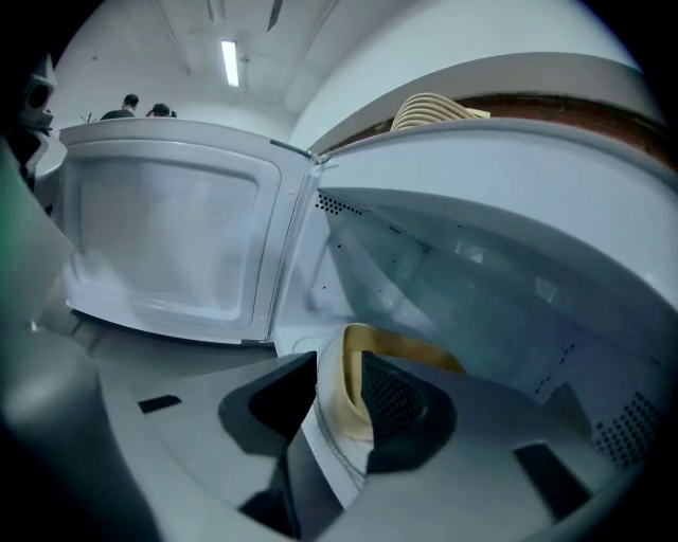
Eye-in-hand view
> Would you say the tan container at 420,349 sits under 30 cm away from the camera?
Yes
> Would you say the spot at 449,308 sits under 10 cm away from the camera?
No
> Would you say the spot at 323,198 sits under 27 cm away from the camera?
Yes
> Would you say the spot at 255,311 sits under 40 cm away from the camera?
Yes
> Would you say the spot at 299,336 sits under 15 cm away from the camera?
No
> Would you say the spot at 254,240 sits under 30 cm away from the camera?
Yes
